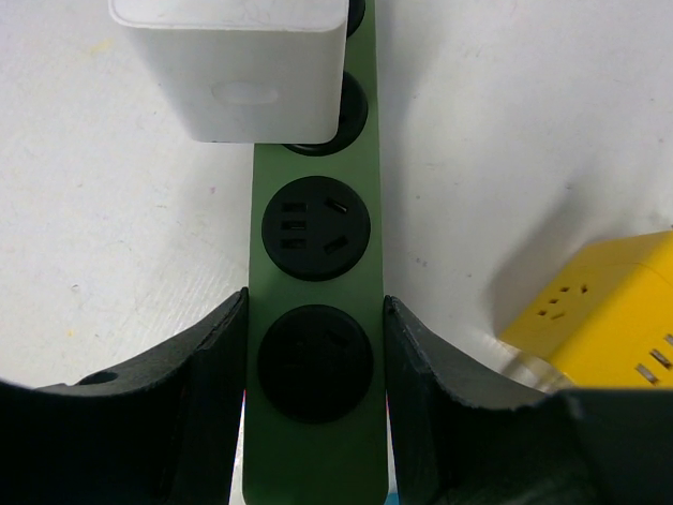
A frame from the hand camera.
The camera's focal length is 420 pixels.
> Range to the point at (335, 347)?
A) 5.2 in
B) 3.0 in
A) 5.2 in
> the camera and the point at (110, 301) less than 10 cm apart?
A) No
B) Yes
A) No
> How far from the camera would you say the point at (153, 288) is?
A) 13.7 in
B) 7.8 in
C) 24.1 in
B) 7.8 in
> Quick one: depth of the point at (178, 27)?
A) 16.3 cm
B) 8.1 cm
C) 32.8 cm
B) 8.1 cm
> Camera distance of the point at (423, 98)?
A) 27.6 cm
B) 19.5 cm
B) 19.5 cm
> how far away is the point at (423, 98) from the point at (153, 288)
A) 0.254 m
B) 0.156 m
B) 0.156 m
